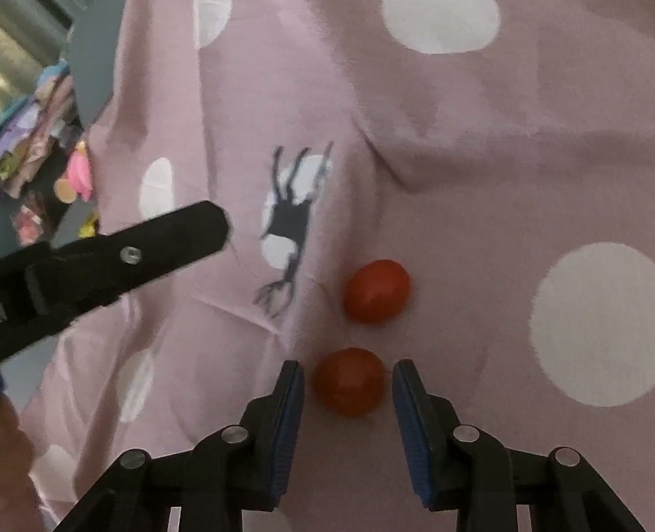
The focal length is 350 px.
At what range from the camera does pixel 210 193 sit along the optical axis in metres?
0.253

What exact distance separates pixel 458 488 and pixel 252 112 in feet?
0.772

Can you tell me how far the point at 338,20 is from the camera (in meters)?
0.156

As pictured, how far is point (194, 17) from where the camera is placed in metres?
0.203

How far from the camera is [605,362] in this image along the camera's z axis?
3.74 inches

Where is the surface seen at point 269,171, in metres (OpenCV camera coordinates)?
(-0.039, -0.063, 0.223)

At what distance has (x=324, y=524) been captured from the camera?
0.375ft

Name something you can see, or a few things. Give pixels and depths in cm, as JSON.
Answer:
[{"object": "pink dotted cloth", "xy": [516, 148], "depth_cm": 13.5}]

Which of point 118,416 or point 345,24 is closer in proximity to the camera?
point 345,24

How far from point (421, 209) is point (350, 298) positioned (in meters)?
0.061

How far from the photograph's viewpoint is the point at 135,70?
0.903 feet

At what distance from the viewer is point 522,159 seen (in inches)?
5.39

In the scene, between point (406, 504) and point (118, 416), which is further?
point (118, 416)

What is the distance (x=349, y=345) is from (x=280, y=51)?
0.612 ft

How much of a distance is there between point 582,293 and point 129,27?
43.2 centimetres

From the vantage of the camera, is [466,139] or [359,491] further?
[466,139]

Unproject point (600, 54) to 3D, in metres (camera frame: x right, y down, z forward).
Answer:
(0.146, -0.119, 0.117)

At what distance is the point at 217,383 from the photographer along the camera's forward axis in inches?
7.18
